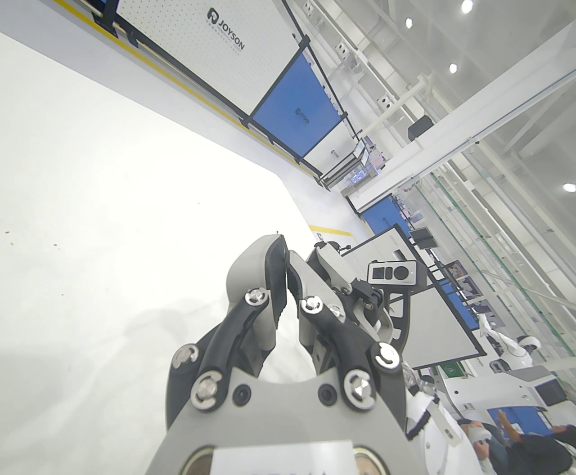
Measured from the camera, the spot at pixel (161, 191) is 31.6 centimeters away.
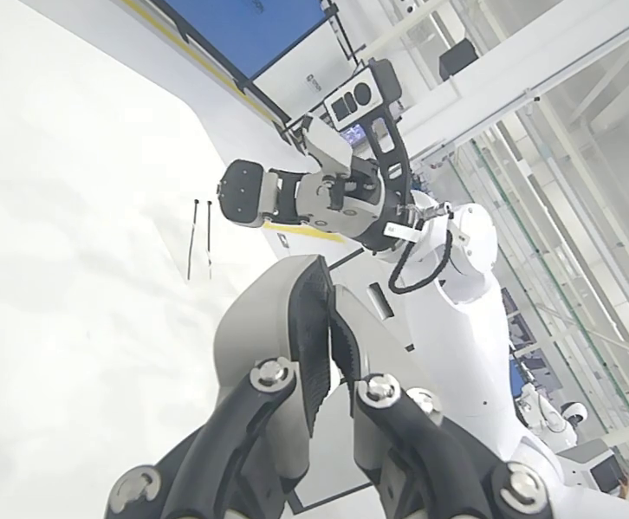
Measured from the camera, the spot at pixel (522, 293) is 458.6 centimeters away.
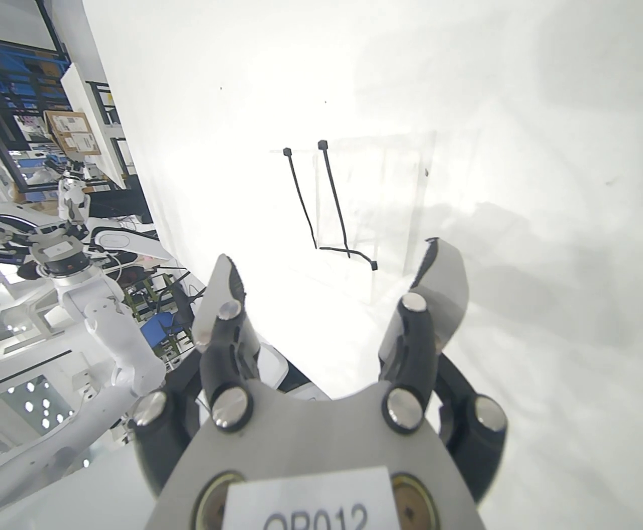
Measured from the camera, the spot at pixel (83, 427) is 53.1 centimeters away.
